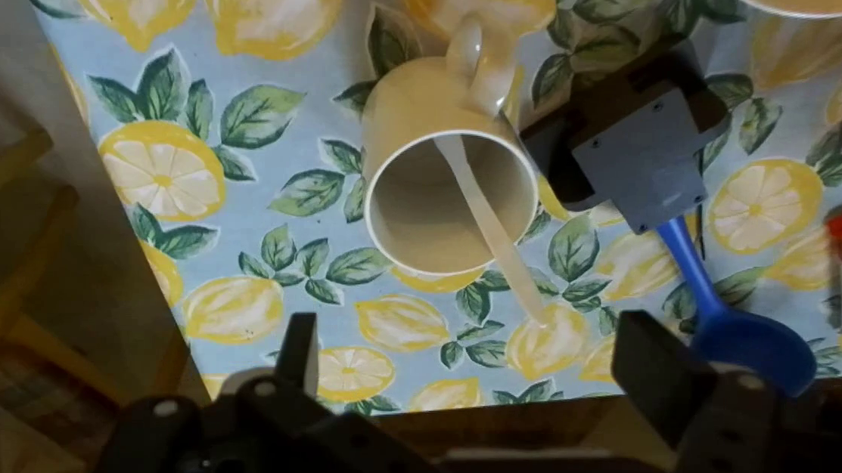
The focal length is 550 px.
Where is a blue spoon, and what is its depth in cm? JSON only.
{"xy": [740, 338], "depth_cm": 42.7}
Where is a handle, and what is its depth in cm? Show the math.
Position in the image: (480, 45)
Endpoints: (468, 89), (499, 25)
Apparent span = sqrt((499 - 468)^2 + (89 - 25)^2) = 71 px
Real span ≈ 3.4 cm
Distance = focal length * real span / apparent span = 550 * 3.4 / 71 = 26.3 cm
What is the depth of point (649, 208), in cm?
32.9
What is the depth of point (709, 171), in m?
0.364
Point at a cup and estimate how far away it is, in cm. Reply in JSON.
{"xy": [437, 98], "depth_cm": 26.4}
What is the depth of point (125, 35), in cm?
30.6
